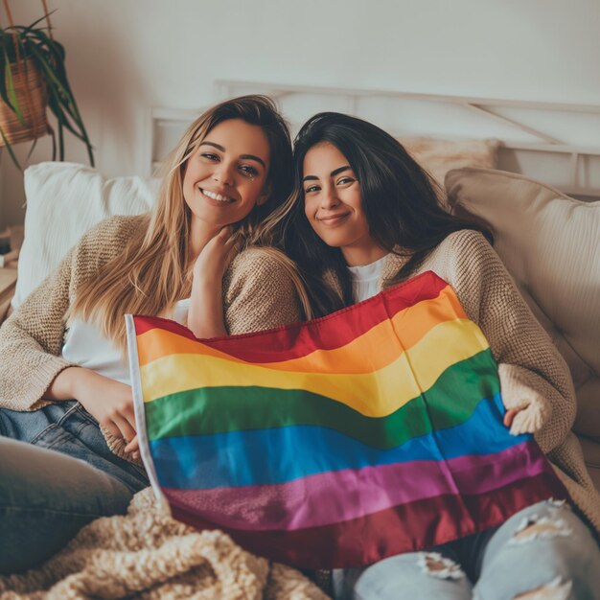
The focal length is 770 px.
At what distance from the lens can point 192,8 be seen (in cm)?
238

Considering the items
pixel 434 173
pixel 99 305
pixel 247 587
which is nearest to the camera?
pixel 247 587

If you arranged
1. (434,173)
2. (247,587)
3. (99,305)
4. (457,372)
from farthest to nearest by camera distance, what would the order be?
(434,173)
(99,305)
(457,372)
(247,587)

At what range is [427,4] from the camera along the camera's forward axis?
2.21 m

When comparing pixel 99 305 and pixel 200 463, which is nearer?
pixel 200 463

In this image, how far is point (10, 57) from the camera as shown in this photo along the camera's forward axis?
6.98ft

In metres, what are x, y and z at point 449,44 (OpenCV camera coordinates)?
(0.43, -0.74, 2.22)

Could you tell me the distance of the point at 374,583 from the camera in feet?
3.49

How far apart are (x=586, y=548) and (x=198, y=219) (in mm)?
984

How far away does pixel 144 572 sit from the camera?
39.3 inches

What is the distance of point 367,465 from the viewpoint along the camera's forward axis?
1.18 metres

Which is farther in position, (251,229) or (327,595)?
(251,229)

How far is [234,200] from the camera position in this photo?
62.4 inches

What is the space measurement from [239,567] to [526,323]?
27.8 inches

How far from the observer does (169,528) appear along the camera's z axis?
42.8 inches

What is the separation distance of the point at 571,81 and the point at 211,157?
1.16 m

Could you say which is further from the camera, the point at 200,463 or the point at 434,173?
the point at 434,173

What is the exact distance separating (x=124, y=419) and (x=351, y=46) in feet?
4.70

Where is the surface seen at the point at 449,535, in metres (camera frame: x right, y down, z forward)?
(0.22, 0.34, 1.11)

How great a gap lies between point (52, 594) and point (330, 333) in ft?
2.13

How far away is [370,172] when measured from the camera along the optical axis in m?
1.54

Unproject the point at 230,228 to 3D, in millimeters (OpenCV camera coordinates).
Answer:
(-149, -153, 1641)

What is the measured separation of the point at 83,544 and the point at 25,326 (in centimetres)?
61
